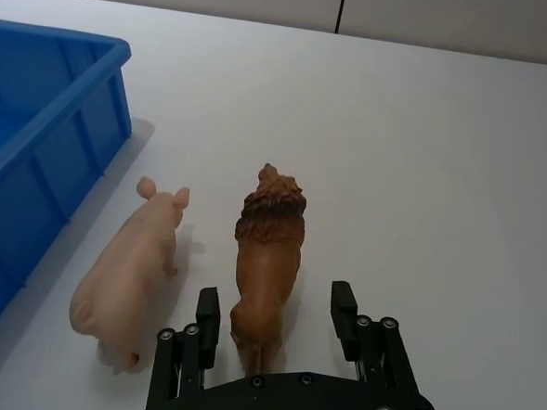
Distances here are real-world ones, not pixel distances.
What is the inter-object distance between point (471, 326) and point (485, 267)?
0.05m

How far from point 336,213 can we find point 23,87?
10.52 inches

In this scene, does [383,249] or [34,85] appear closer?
[383,249]

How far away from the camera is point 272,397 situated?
0.10 m

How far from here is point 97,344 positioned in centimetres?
18.0

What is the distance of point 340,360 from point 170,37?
0.40 m

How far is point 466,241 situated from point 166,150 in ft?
0.75

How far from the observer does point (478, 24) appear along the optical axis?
0.46 metres

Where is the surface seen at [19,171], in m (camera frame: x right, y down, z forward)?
(-0.123, -0.016, 0.172)

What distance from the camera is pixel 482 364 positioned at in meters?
0.19

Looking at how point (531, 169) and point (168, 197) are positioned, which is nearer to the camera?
point (168, 197)

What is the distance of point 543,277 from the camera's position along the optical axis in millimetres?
234

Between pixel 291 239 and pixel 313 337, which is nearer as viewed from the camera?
pixel 291 239

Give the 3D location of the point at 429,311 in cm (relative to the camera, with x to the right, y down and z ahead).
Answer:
(8.9, 6.1, 21.0)

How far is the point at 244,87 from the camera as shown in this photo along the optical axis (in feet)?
1.20

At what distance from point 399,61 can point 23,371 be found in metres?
0.45

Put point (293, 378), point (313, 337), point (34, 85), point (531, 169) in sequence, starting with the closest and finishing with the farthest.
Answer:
point (293, 378)
point (313, 337)
point (34, 85)
point (531, 169)

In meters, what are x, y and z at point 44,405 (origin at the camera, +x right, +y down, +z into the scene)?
(-0.102, 0.090, 0.159)

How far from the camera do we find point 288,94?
1.192ft

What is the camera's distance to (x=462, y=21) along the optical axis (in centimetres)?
46.3

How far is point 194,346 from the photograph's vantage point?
0.14m

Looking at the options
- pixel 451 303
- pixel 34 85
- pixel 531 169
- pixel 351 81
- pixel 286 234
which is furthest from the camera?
pixel 351 81

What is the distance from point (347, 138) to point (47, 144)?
22.7 cm
